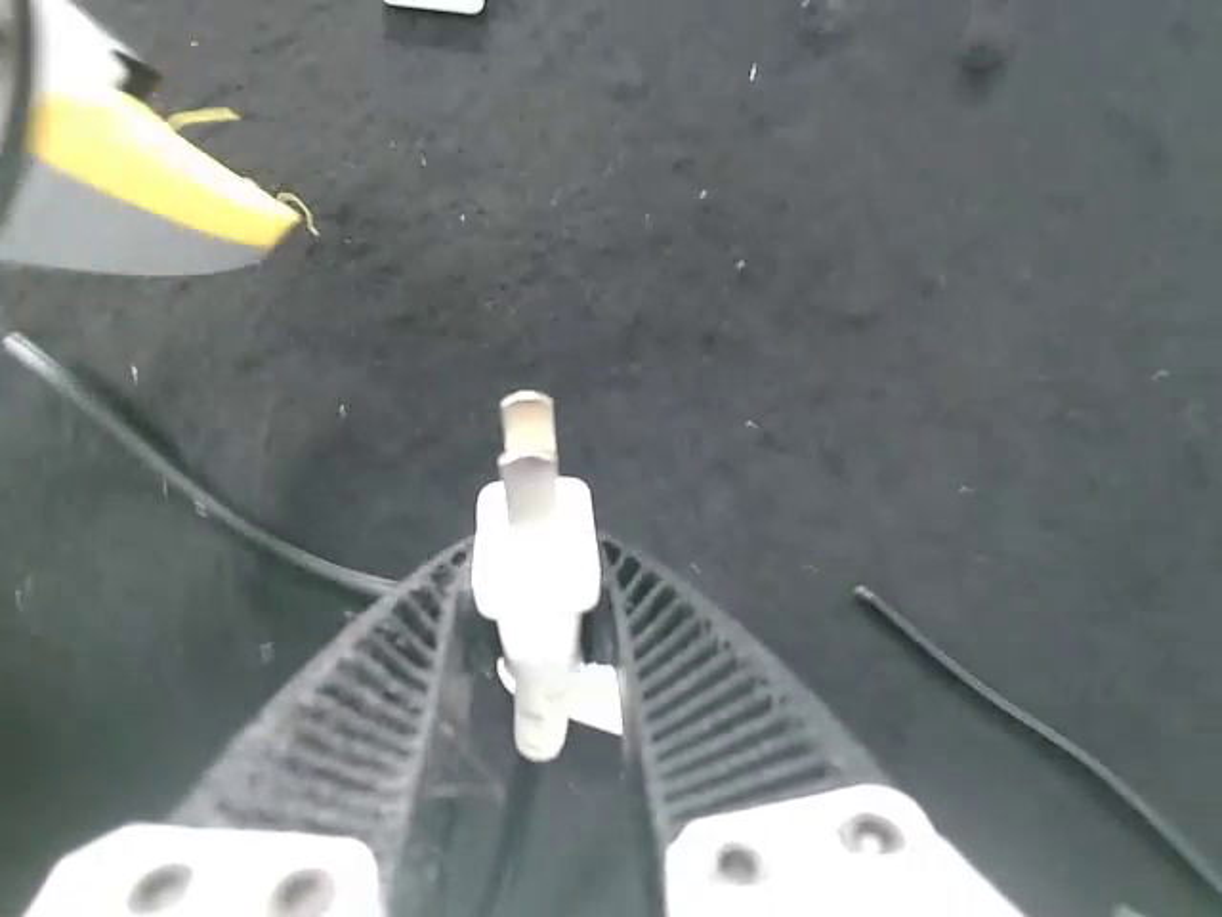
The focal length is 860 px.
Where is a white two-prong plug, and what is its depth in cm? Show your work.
Location: (527, 543)
Opposite edges: (471, 584), (600, 566)
Size in the image = sqrt((600 - 471)^2 + (584 - 566)^2) = 130 px
Physical size: about 1.7 cm
Depth = focal length * physical size / size in the image = 860 * 1.7 / 130 = 11.2 cm
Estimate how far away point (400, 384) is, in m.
0.219
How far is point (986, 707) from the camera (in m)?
0.213
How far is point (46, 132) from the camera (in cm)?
11.2
